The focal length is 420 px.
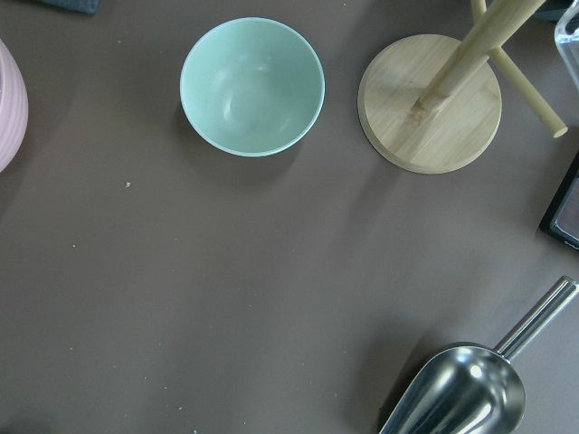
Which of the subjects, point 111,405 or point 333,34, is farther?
point 333,34

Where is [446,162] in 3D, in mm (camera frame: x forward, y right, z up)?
(431, 161, 55)

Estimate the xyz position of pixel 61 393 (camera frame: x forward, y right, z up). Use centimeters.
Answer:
(41.0, -22.6, -17.6)

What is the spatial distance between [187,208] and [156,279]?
0.258 ft

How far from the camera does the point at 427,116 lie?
43.5 centimetres

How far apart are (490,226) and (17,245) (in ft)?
1.598

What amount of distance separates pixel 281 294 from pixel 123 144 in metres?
0.228

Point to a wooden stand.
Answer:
[429, 99]

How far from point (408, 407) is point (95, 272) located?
0.334 metres

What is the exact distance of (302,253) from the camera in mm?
429

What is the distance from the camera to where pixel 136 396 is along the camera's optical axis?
411 mm

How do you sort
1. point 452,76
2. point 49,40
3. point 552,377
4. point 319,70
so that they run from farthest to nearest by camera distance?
point 49,40 > point 552,377 > point 319,70 > point 452,76

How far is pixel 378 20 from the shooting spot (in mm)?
459

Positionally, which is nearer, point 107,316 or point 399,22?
point 107,316

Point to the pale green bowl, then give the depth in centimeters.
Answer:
[251,86], 43.9 centimeters

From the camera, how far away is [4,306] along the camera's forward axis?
41.9 centimetres

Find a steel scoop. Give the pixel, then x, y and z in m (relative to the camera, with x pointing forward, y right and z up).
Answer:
[460,393], at (0.399, 0.163, -0.170)

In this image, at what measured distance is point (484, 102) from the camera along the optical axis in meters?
0.438

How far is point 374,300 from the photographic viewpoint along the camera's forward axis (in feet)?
1.394

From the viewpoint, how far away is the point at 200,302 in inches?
16.61
